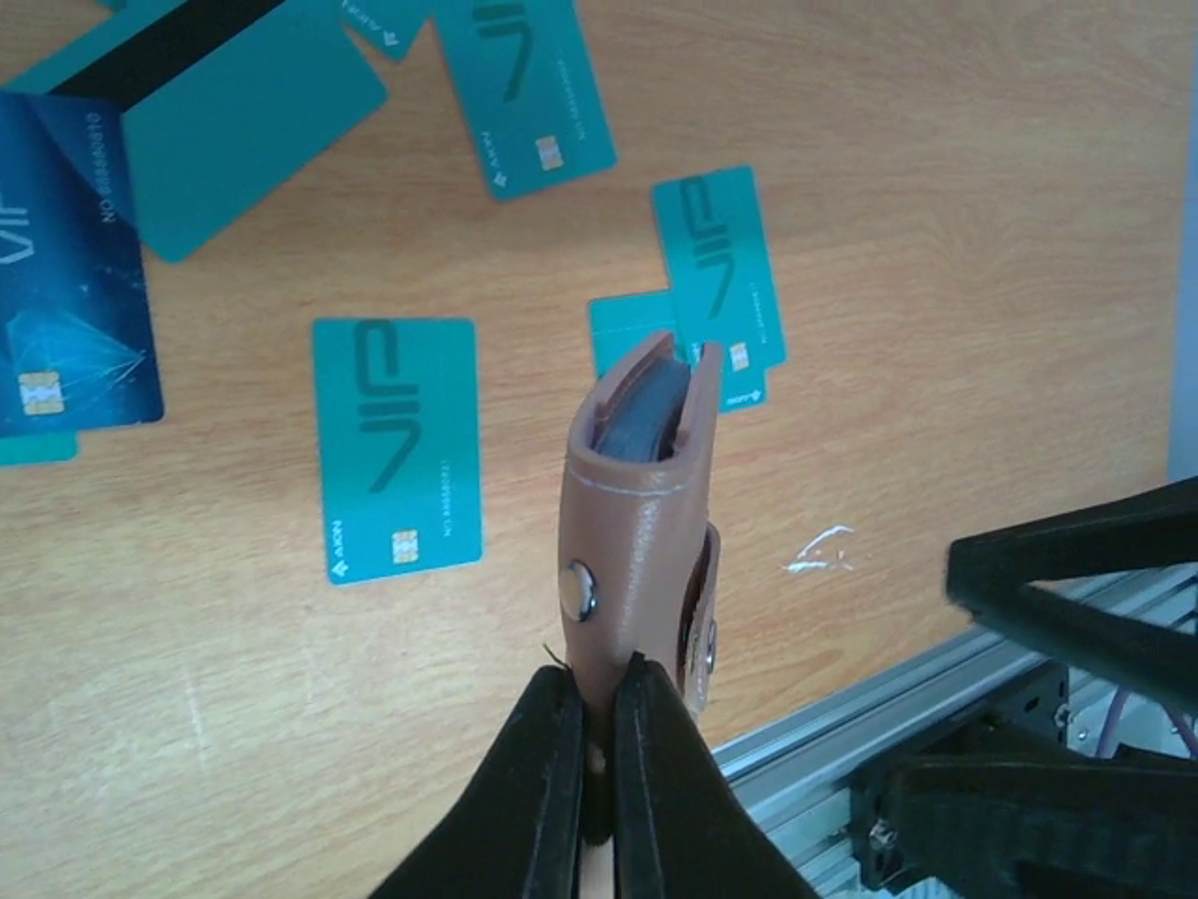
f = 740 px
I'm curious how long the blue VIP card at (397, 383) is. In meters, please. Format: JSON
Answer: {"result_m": 0.084}
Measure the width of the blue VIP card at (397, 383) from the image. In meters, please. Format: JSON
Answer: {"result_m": 0.052}
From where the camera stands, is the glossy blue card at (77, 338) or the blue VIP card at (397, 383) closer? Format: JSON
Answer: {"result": "glossy blue card"}
